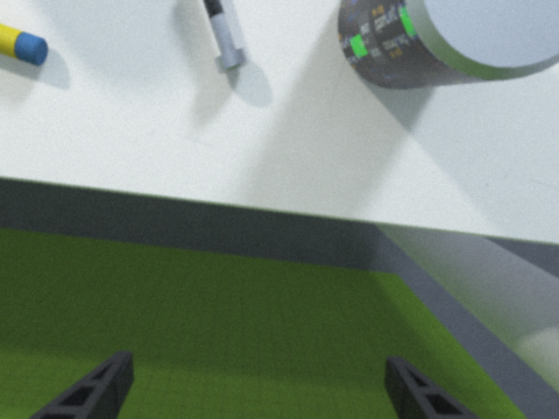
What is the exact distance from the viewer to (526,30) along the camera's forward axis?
14.9 cm

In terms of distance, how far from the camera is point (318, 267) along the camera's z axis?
1.074 metres

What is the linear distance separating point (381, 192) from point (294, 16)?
0.383 feet

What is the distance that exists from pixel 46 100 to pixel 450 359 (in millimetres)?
722

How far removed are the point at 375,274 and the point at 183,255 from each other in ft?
1.563

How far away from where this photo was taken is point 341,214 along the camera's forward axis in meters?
0.275

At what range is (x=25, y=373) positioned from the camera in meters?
0.525

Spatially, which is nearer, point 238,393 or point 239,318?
point 238,393

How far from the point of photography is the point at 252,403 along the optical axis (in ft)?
1.791

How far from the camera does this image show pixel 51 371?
0.536 m

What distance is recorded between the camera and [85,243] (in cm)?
98.5

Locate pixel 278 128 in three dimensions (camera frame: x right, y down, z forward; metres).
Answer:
(-0.001, -0.049, 0.258)

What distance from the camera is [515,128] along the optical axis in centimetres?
27.1

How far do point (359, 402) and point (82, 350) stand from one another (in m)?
0.391

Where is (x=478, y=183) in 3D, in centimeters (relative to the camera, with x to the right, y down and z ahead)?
(12.3, -1.6, 27.7)
